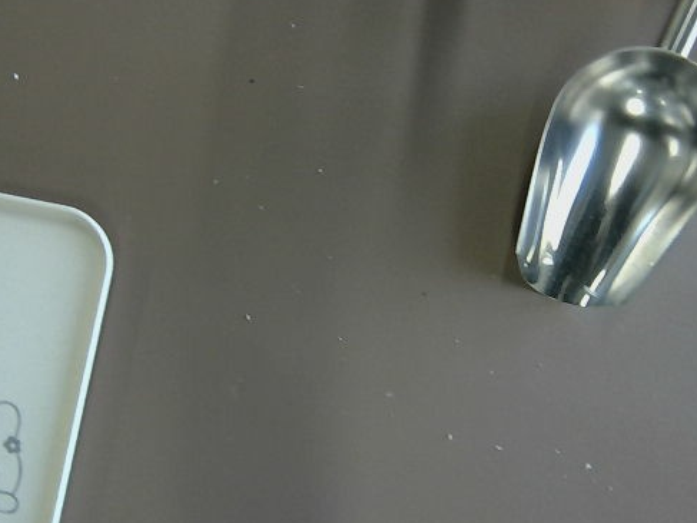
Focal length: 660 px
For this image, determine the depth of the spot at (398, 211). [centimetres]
It's 40.0 centimetres away.
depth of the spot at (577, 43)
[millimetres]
Roughly 402 millimetres.
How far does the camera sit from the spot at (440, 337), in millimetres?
Roughly 396 millimetres.
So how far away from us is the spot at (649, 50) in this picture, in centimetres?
Depth: 36.1 centimetres.
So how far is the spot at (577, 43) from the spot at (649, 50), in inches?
Somewhere around 2.0 inches.
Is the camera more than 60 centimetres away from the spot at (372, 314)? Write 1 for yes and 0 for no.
0
